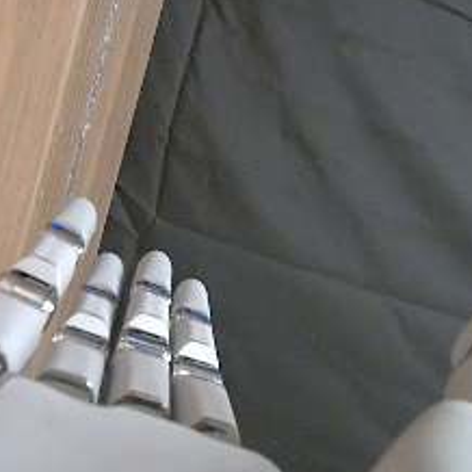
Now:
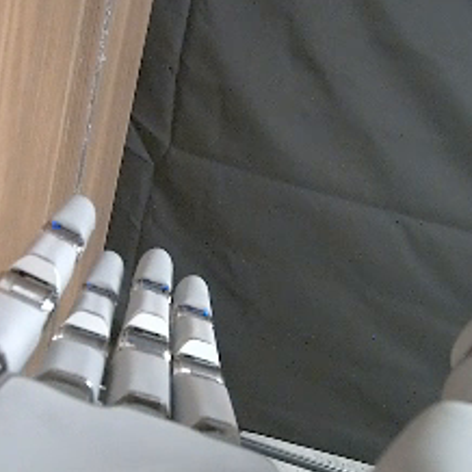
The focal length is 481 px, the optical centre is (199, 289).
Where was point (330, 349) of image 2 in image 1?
[318, 437]
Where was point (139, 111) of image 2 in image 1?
[125, 180]
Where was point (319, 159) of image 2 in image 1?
[309, 237]
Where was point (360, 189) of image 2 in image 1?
[350, 270]
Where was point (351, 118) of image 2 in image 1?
[342, 198]
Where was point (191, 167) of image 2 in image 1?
[177, 240]
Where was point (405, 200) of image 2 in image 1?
[396, 283]
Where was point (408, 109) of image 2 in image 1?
[398, 192]
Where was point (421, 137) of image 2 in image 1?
[411, 221]
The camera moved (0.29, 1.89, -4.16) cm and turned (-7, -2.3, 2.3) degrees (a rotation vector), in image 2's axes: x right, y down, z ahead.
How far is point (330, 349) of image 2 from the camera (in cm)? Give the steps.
Match in image 1: (318, 437)
Lens distortion: small, but non-square pixels can throw off triangulation
Depth: about 77.2 cm
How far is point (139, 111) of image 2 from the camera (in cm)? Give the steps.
Match in image 1: (125, 180)
Lens distortion: small, but non-square pixels can throw off triangulation
Depth: about 65.3 cm
